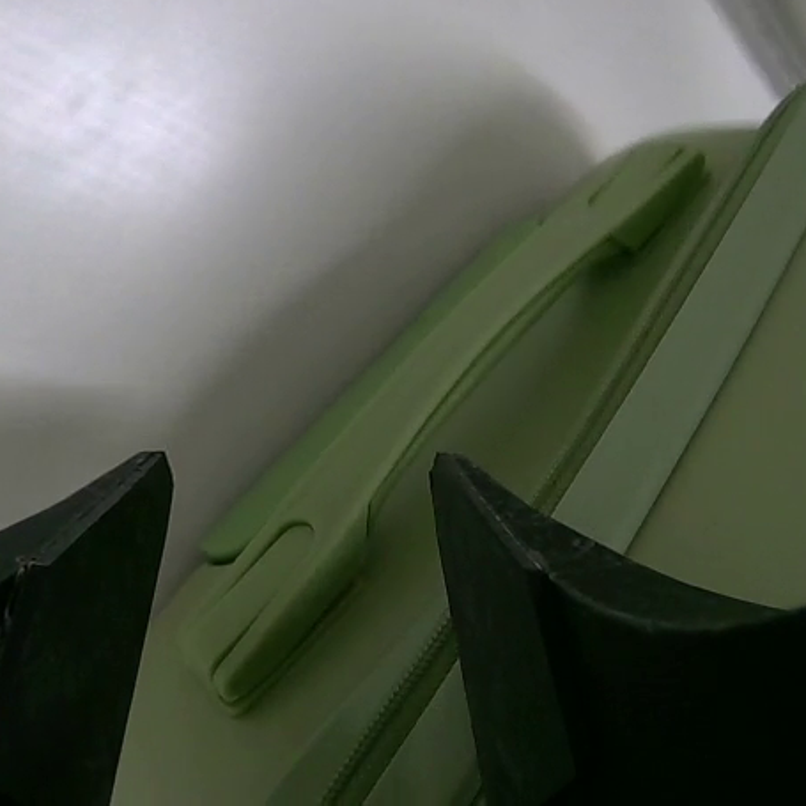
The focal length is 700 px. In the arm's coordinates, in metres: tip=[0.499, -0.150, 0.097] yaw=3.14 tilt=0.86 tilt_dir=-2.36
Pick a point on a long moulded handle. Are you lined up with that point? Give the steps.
Long moulded handle: pixel (434, 374)
Spot straight below the gripper: (135, 380)
Error right in the picture ≈ 0.068 m
Error up in the picture ≈ 0.002 m
Picture right, in the arm's axes = (cos(yaw), sin(yaw)) = (cos(3.14), sin(3.14)) = (-1.000, 0.002)
Picture up, in the arm's axes = (-sin(yaw), cos(yaw)) = (-0.002, -1.000)
Move = error right · picture right + error up · picture up = 0.068 · (-1.000, 0.002) + 0.002 · (-0.002, -1.000) = (-0.068, -0.002) m
New position = tip + move = (0.499, -0.150) + (-0.068, -0.002) = (0.431, -0.152) m
Length of the move = √((-0.068)² + (-0.002)²) = 0.068 m
Lined up (within 0.02 m)? 0.068 ≥ 0.02, so no
